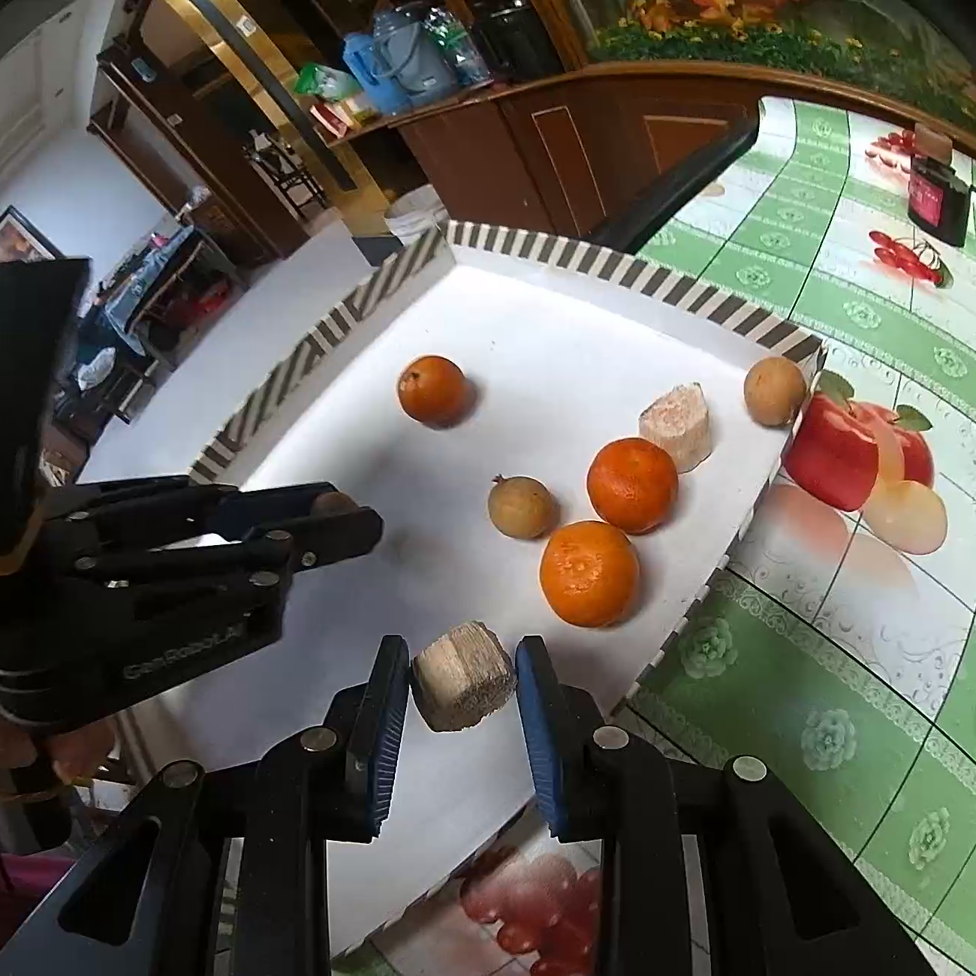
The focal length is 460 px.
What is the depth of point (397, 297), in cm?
24.9
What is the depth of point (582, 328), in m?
0.207
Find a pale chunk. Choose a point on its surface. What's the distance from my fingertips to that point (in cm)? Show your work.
Where the fingertips would meet: pixel (457, 661), depth ≈ 12.9 cm
Pale chunk: pixel (463, 685), depth ≈ 10.7 cm
Ahead = object depth - fingertip depth = 10.7 - 12.9 = -2.2 cm
Right of the fingertips ≈ 0.1 cm
Down from the fingertips ≈ 0.0 cm
Distance = √(ahead² + right² + down²) = √((-2.2)² + 0.1² + 0.0²) = 2.2 cm
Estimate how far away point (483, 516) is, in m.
0.186
